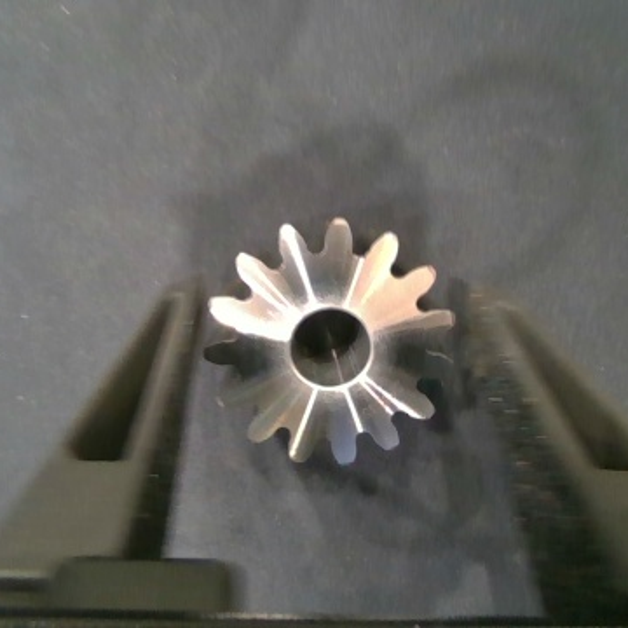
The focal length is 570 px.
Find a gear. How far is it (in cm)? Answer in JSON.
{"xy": [346, 382], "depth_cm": 10.9}
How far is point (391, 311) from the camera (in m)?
0.107
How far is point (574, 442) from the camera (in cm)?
8.4
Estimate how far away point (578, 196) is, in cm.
13.9
